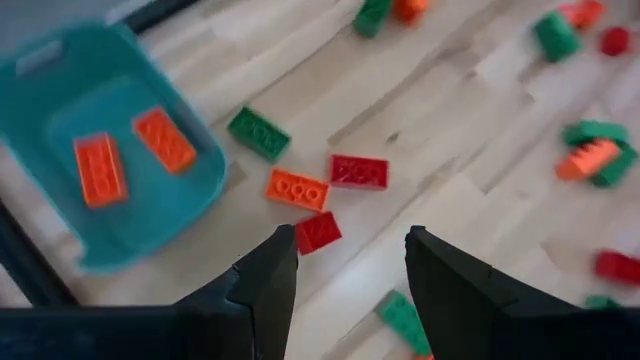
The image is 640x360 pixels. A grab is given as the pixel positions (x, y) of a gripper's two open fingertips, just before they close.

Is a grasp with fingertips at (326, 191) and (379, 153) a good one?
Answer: No

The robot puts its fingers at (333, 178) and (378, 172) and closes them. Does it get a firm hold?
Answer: No

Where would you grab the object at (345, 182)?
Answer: [[354, 198], [357, 152]]

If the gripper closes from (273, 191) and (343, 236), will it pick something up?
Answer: No

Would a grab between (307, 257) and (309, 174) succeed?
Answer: Yes

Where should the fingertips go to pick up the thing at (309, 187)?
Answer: [[304, 173], [308, 256]]

